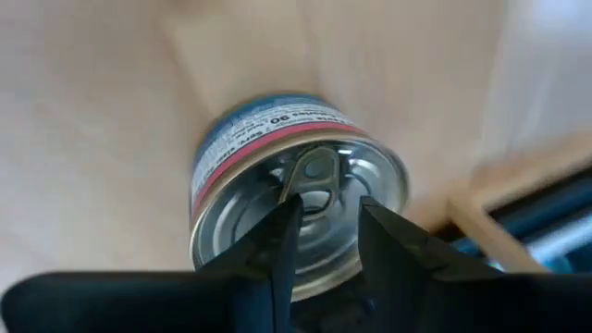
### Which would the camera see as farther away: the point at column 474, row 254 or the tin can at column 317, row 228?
point at column 474, row 254

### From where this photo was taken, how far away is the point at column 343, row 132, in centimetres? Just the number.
10.5

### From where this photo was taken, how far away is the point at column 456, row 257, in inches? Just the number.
2.5

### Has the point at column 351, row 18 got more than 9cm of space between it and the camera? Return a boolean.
true

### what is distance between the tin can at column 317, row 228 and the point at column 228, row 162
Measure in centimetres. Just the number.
4.7

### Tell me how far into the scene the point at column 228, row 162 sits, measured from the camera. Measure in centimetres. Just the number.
10.2

